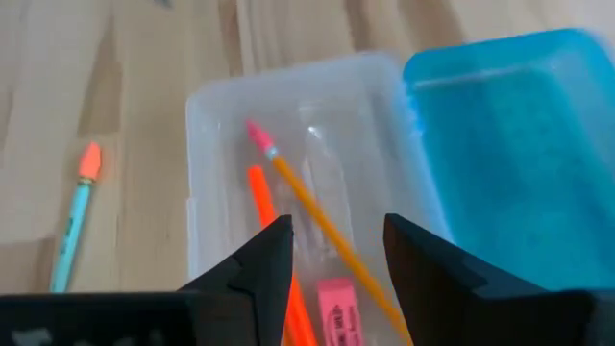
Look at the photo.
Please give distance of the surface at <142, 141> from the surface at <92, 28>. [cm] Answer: 12.1
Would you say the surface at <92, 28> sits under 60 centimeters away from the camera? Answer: yes
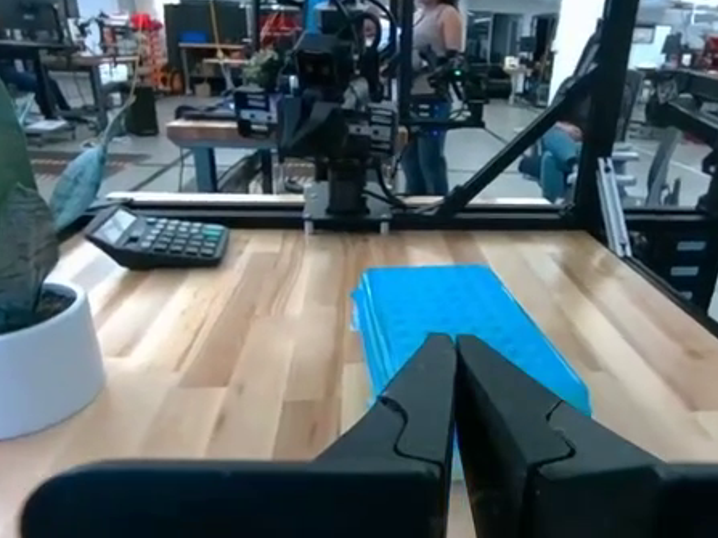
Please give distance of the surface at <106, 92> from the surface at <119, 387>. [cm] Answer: 457.5
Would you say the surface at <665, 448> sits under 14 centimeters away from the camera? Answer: no
